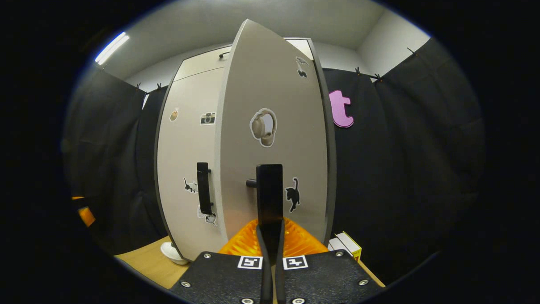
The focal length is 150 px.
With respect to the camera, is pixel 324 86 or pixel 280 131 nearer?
pixel 280 131

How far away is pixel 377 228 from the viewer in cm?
69.4

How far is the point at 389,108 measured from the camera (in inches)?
29.87

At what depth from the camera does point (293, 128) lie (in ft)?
0.751

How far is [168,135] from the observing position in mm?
371

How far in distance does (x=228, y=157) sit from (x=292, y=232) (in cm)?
10.6

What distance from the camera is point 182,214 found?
34.3 centimetres

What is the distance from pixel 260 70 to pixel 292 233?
245mm

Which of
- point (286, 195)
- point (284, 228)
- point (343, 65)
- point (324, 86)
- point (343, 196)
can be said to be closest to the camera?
point (284, 228)

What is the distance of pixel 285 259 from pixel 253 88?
210mm

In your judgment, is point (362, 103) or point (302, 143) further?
point (362, 103)

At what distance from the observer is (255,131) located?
176mm

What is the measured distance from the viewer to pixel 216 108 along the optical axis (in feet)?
1.193

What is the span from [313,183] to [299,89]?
21.1 centimetres

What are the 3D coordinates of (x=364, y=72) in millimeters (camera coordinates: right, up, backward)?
(1355, 1295, -1399)

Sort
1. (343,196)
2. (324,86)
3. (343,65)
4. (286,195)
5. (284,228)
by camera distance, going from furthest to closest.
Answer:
(343,65), (343,196), (324,86), (286,195), (284,228)

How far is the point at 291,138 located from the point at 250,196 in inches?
4.71

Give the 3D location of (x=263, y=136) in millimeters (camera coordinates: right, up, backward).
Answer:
(-8, 23, -184)

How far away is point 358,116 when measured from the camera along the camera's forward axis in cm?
84.6

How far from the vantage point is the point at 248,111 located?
0.170 metres

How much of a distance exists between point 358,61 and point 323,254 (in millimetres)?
2498

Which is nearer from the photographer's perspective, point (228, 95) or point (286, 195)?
point (228, 95)

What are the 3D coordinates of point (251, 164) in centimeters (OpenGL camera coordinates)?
(-2.1, -1.6, -16.6)
